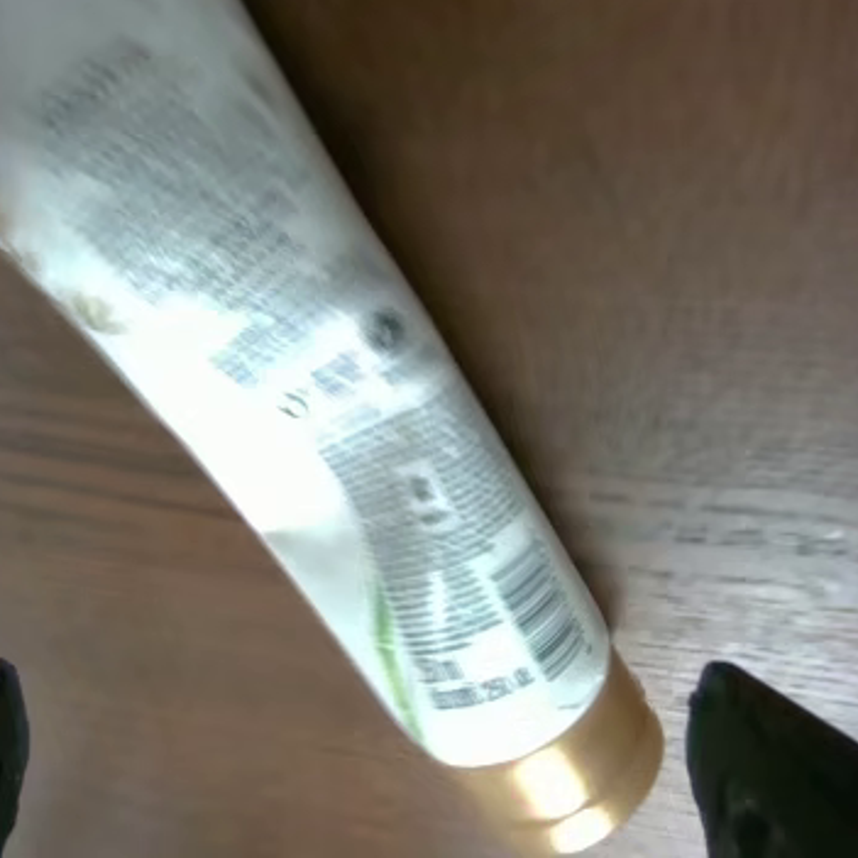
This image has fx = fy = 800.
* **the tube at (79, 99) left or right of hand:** left
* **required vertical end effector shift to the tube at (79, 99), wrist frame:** up by 0.065 m
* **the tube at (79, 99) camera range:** 0.129 m
